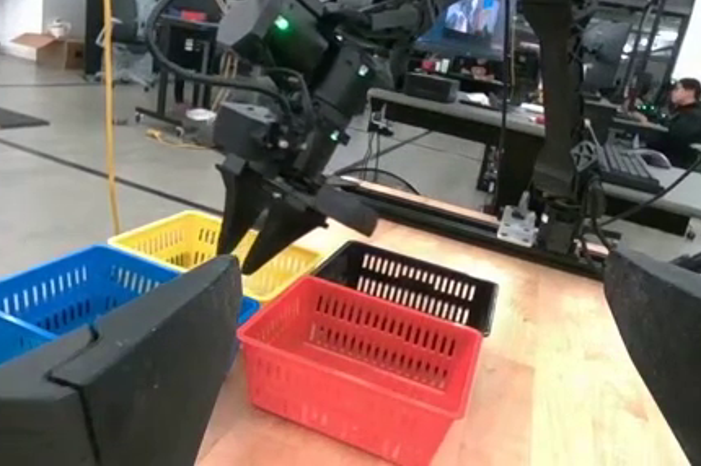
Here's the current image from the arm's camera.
Q: Is the separation between the yellow tray @ x=176, y=240 and the tool tip below 30 cm?
A: No
